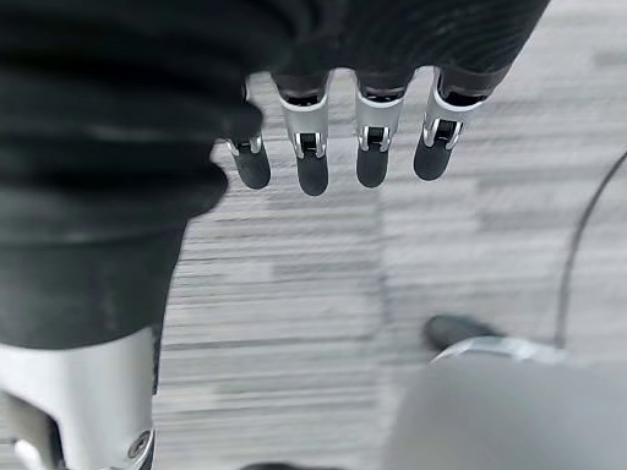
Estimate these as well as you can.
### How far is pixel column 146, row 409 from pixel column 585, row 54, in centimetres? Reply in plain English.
Around 76.6 centimeters, point to point.

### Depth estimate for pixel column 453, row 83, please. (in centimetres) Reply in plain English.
I'd estimate 12.1 centimeters.

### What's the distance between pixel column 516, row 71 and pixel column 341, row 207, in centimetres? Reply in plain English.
Roughly 33.4 centimeters in a straight line.

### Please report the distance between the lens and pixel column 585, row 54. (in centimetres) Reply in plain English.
Maybe 62.2 centimeters.

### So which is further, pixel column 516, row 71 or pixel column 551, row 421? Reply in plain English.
Pixel column 516, row 71 is the more distant one.

